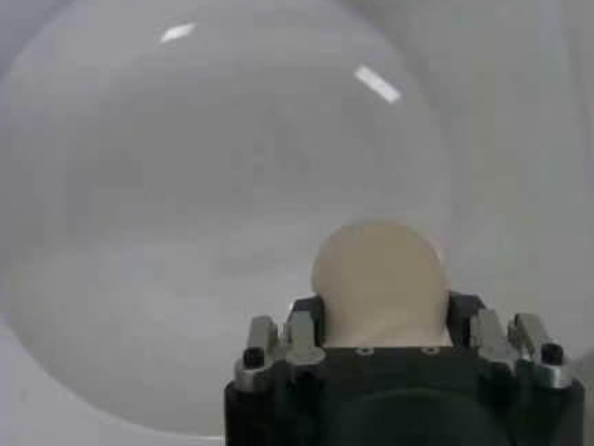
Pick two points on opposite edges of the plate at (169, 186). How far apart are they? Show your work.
Real span ≈ 30.6 cm
Edge pixels: (12, 329), (376, 30)
Span in pixels = √((376 - 12)² + (329 - 30)²) = 471 px
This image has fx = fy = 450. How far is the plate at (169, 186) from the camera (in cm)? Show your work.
Depth = focal length × real span / span in pixels = 450 × 30.6 / 471 = 29.2 cm
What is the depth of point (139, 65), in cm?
28.2
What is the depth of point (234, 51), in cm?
30.5
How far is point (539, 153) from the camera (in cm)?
42.2
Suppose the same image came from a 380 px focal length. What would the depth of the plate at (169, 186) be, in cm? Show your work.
Depth = focal length × real span / span in pixels = 380 × 30.6 / 471 = 24.7 cm
